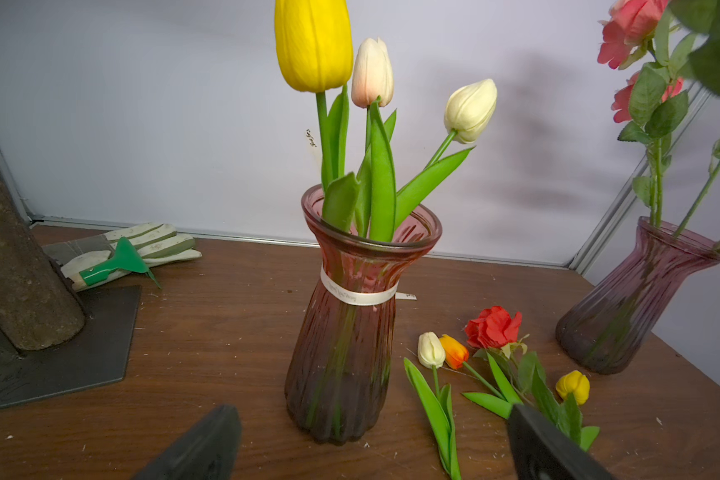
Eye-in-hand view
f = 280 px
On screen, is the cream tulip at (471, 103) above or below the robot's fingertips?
above
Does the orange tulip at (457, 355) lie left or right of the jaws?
right
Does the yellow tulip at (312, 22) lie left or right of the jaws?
left
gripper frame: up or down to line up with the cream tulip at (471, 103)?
up
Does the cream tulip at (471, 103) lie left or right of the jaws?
right
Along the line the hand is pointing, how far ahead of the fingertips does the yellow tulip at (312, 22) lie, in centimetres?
about 8.2 centimetres
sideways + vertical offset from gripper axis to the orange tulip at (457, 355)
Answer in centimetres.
right 11.7 centimetres; down 20.0 centimetres
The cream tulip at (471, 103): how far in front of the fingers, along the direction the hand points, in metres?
about 0.168 metres
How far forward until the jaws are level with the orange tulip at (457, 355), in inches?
about 8.4 inches
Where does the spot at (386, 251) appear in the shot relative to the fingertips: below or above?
above
